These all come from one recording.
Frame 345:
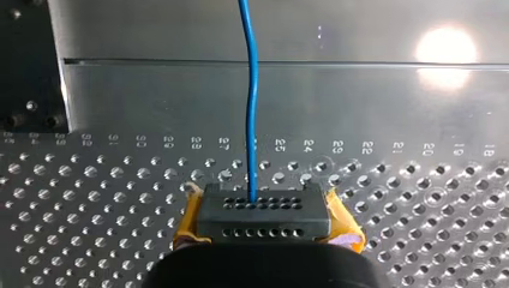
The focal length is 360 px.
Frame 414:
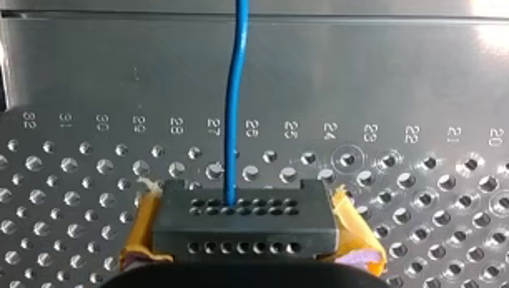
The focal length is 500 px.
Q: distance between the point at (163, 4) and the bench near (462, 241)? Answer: 19.8 centimeters
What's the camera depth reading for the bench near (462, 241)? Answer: 27.1 centimeters
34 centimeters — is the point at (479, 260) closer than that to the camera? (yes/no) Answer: Yes
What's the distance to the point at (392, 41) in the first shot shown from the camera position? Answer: 22.7 centimeters
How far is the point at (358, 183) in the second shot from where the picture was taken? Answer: 26.4 centimeters
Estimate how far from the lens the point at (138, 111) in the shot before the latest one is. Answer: 25.3 centimeters
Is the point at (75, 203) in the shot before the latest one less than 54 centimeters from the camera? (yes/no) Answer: Yes
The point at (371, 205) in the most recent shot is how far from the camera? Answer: 26.8 centimeters
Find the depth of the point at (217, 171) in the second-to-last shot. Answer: 26.2 centimeters
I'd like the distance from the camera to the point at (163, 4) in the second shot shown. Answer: 24.2 centimeters
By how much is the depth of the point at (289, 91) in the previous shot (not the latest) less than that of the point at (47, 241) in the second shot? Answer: 4.7 centimeters
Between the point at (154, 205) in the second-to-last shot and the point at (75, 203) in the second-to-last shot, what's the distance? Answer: 6.1 centimeters
